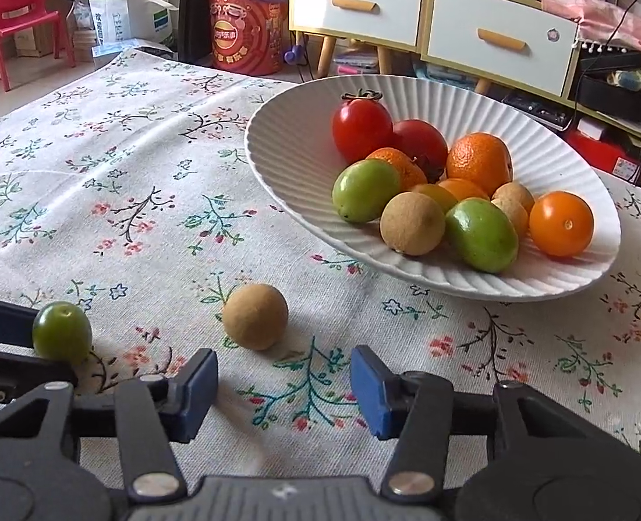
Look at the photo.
deeper of the point at x=90, y=302 and the point at x=149, y=20: The point at x=149, y=20
the point at x=475, y=195 observed depth: 8 inches
the point at x=78, y=350 observed depth: 6 inches
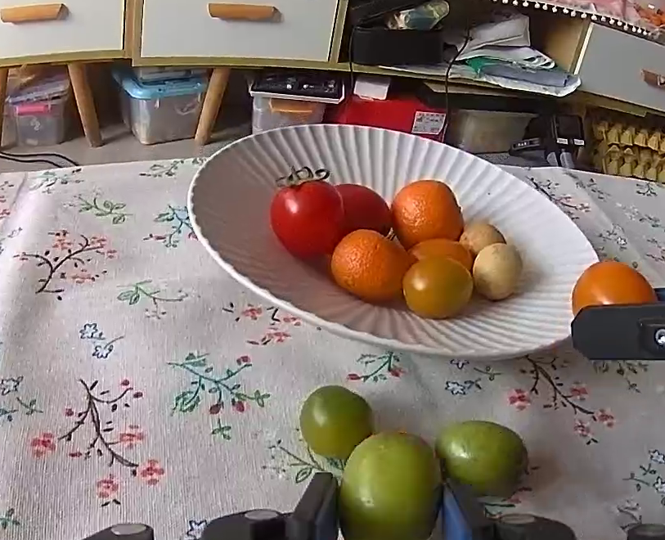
deeper of the point at x=119, y=142 and the point at x=280, y=531: The point at x=119, y=142
the point at x=389, y=460 observed depth: 5 inches
the point at x=407, y=364 observed depth: 11 inches
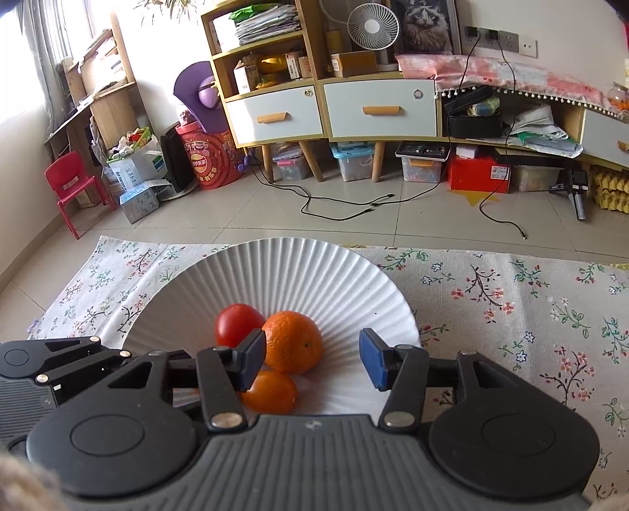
deeper of the point at x=65, y=239 and the point at x=513, y=160: The point at x=65, y=239
the point at x=97, y=238 observed depth: 50 inches
the point at x=210, y=29 observed depth: 30 inches
